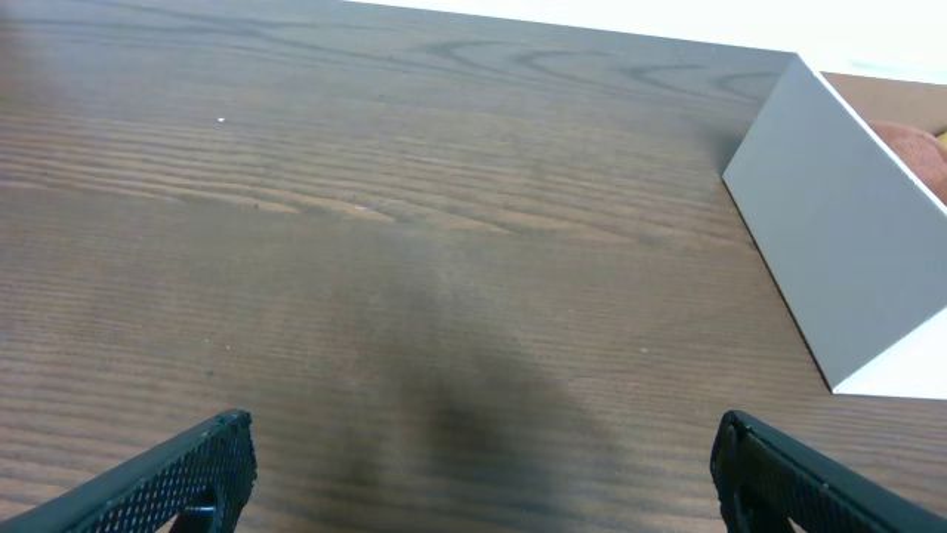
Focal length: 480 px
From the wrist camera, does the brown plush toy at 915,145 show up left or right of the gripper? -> right
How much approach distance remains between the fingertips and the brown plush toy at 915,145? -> 186 mm
